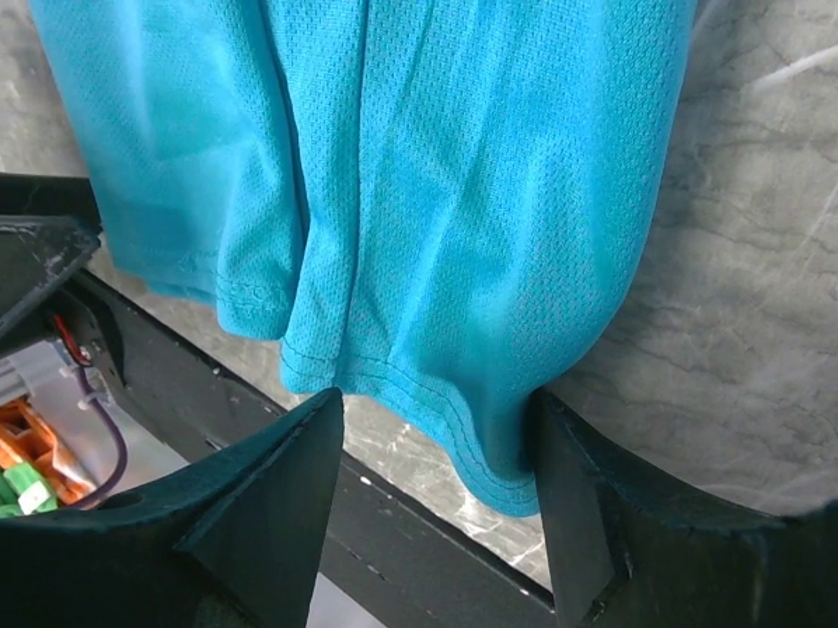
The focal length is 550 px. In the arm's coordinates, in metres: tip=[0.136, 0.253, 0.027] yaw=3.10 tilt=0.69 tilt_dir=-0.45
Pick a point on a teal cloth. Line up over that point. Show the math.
Teal cloth: pixel (405, 189)
Where the gripper would land: (446, 393)
Error right in the image ≈ -0.013 m
Error up in the image ≈ 0.053 m
Image right, in the arm's axes = (cos(yaw), sin(yaw)) = (cos(3.10), sin(3.10)) = (-0.999, 0.042)
Image up, in the arm's axes = (-sin(yaw), cos(yaw)) = (-0.042, -0.999)
Move = error right · image right + error up · image up = -0.013 · (-0.999, 0.042) + 0.053 · (-0.042, -0.999) = (0.011, -0.053) m
Target = tip + move = (0.136, 0.253) + (0.011, -0.053) = (0.147, 0.200) m
Distance to move = √(0.011² + (-0.053)²) = 0.054 m
Lined up to begin with (within 0.02 m)? 0.054 ≥ 0.02, so no
